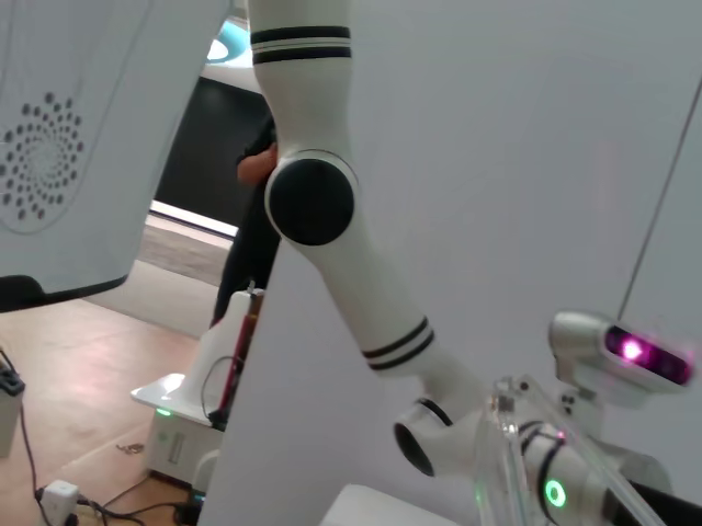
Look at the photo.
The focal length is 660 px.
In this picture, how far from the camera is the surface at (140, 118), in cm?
~27.4 cm

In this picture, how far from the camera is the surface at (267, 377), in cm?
~76.9 cm

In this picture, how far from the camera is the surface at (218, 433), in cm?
~183.1 cm

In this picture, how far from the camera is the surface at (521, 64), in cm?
~70.5 cm

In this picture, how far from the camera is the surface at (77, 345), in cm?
~273.1 cm

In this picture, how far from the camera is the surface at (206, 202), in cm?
~522.1 cm

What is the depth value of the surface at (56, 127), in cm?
~22.4 cm

